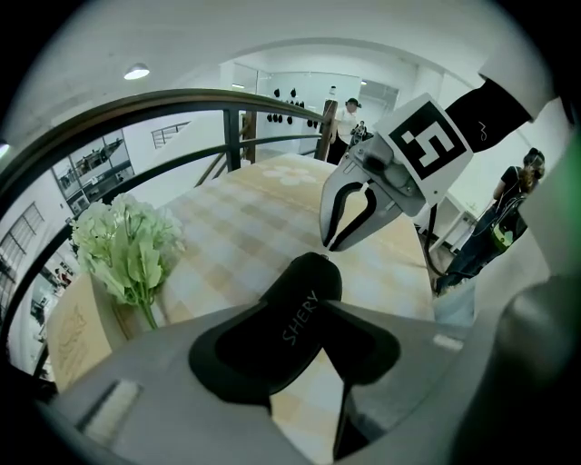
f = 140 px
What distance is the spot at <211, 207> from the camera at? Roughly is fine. 10 in.
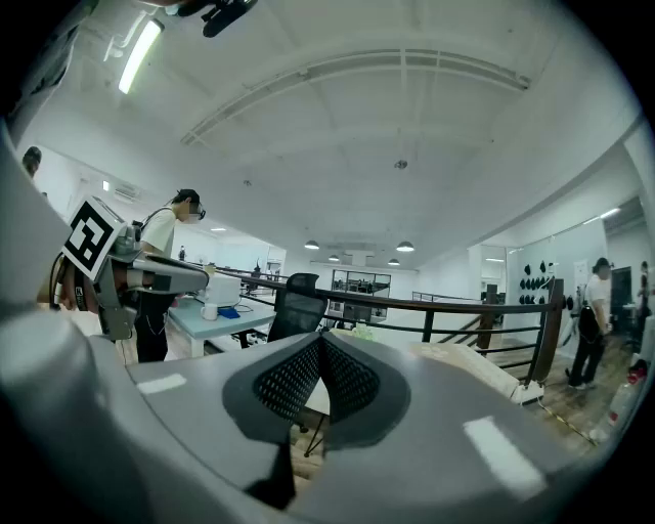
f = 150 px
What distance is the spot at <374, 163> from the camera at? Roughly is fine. 109 in.
